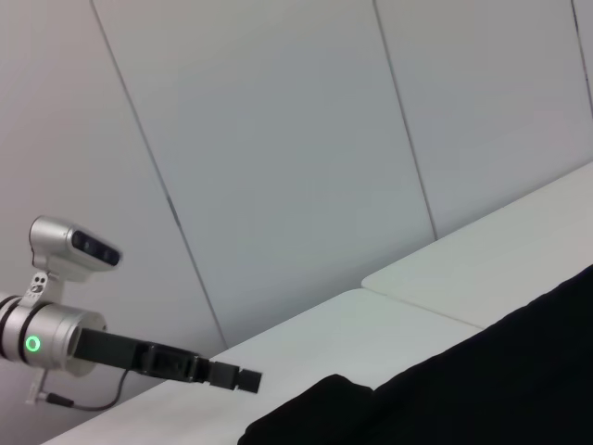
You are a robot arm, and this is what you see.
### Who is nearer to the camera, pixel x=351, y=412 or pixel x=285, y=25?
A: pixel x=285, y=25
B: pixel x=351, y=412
B

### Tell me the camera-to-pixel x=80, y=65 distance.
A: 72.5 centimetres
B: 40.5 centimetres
A

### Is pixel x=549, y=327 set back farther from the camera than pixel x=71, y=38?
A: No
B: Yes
A

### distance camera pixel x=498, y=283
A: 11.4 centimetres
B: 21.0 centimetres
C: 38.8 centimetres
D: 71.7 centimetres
D

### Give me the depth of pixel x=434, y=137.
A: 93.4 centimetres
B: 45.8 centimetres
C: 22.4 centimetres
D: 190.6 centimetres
A

